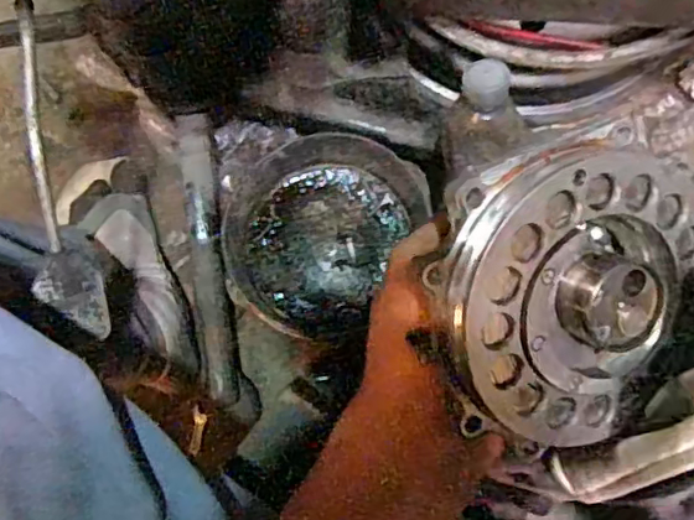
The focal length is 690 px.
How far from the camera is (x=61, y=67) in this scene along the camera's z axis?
2.582 ft

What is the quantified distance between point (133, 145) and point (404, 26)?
1.023 feet

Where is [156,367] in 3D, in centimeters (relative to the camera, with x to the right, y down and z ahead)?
(-16.2, 9.1, 56.7)

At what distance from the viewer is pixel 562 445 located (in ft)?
0.948

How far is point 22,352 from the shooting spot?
310 mm

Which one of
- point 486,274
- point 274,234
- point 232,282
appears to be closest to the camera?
point 486,274

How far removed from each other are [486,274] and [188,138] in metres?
0.461

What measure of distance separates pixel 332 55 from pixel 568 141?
1.638 feet

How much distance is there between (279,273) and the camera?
71.8cm

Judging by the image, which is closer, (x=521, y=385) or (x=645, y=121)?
(x=521, y=385)

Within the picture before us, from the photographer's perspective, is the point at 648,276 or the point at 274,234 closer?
the point at 648,276

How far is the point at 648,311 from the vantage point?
28.0 cm

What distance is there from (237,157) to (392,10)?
8.48 inches

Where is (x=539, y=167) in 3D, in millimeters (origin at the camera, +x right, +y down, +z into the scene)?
(68, -33, 265)

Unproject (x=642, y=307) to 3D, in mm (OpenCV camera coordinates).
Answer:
(108, 18, 278)

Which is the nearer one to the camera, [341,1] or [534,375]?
[534,375]

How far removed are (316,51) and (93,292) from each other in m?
0.411

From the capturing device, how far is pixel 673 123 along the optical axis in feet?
2.387

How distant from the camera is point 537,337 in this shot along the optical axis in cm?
26.4

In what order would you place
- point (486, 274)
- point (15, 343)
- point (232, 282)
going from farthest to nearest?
point (232, 282), point (15, 343), point (486, 274)

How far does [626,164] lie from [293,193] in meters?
0.478

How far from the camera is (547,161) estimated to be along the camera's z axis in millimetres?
267

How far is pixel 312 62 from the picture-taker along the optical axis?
2.405 feet
